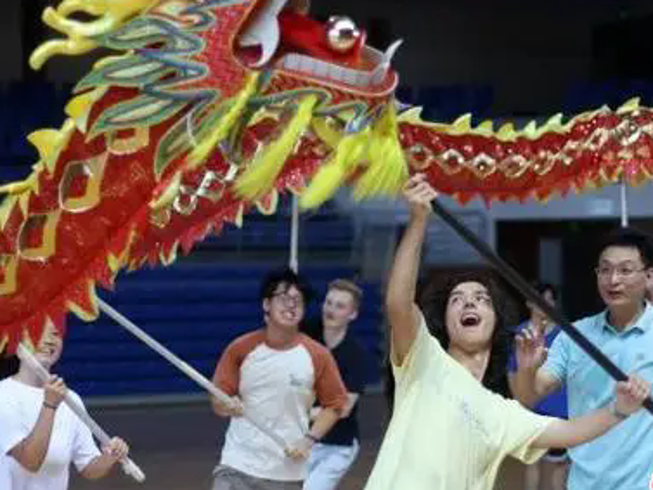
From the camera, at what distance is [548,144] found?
8.09 metres

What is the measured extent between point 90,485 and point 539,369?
9.79 m

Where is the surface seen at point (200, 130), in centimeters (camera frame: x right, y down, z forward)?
(-30, -27, 424)

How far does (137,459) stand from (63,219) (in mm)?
12796

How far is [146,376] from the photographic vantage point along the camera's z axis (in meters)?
24.1

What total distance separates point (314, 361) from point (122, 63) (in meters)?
5.64

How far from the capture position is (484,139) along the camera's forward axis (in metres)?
7.83

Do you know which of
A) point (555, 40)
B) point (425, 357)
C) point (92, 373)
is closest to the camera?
point (425, 357)

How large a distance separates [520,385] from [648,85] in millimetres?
22436

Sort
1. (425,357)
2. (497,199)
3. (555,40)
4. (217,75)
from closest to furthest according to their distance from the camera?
1. (217,75)
2. (425,357)
3. (497,199)
4. (555,40)

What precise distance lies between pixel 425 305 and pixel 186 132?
4.72ft

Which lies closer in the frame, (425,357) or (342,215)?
(425,357)

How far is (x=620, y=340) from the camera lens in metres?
6.44

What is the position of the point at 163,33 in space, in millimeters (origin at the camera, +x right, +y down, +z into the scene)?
(-380, -493, 4194)

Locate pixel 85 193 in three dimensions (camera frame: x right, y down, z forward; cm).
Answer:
(-60, -13, 447)

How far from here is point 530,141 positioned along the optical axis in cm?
808

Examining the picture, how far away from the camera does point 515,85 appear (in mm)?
32710

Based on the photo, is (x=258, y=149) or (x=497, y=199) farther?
(x=497, y=199)

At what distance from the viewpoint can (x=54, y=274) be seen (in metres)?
4.70

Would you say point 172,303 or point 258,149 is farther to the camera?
point 172,303

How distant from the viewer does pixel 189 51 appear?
13.7 feet

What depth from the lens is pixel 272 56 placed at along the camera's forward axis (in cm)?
420

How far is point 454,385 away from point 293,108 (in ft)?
3.79
